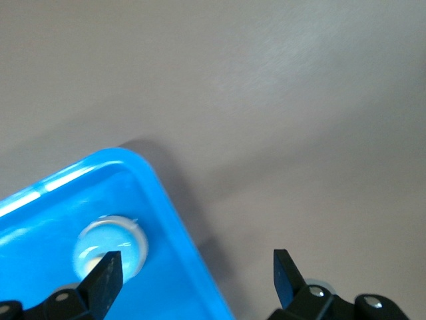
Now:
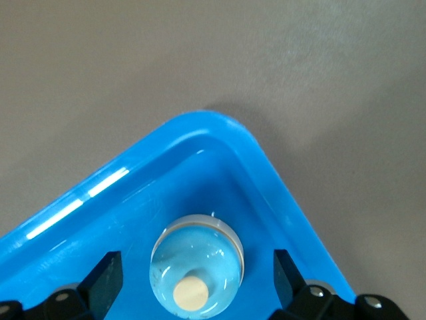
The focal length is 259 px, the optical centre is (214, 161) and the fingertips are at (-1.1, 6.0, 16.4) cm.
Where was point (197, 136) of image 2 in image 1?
[119, 163]
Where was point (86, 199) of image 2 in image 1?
[43, 192]
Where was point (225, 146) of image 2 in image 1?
[137, 173]
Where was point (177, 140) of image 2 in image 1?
[106, 163]
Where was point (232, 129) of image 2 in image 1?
[141, 164]
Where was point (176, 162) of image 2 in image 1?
[107, 177]
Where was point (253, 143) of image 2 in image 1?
[153, 175]
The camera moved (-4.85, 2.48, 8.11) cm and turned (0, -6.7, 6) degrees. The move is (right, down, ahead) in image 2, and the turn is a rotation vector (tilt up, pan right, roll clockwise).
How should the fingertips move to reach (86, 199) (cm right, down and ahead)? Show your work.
In image 1: (43, 192)
Lens distortion: too large to triangulate
Depth: about 15.2 cm
Right of the camera = (x - centre x) * depth / focal length = (86 - 214) * 15.2 / 259 = -7.5 cm
Down from the camera = (y - centre y) * depth / focal length = (199 - 161) * 15.2 / 259 = 2.2 cm
From the fingertips = (right, down, depth) - fingertips = (-7.5, 2.2, 15.2) - (-1.1, 6.0, 16.4) = (-6.4, -3.8, -1.2) cm
If I closed now, would that point be between the fingertips? no
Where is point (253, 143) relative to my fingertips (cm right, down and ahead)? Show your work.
In image 1: (153, 175)
Lens distortion: small
With the camera's turn undone = (153, 175) rotated by (0, 6.7, -6) degrees = (186, 179)
Disparity in x = 186 - 253 = -67 px
Pixels from centre = 186 - 214 = -28 px
Depth = (focal length * move right - pixels from centre * move ahead) / disparity = (259 * (-4.85) - (-28) * 8.11) / (-67) = (-1256.15 - (-227.08)) / (-67) = -1029.07 / (-67) = 15.4 cm
Right of the camera = (x - centre x) * depth / focal length = (253 - 214) * 15.4 / 259 = 2.3 cm
Down from the camera = (y - centre y) * depth / focal length = (143 - 161) * 15.4 / 259 = -1.1 cm
From the fingertips = (right, down, depth) - fingertips = (2.3, -1.1, 15.4) - (-1.1, 6.0, 16.4) = (3.4, -7.1, -1.0) cm
If I closed now, would that point be between the fingertips? no
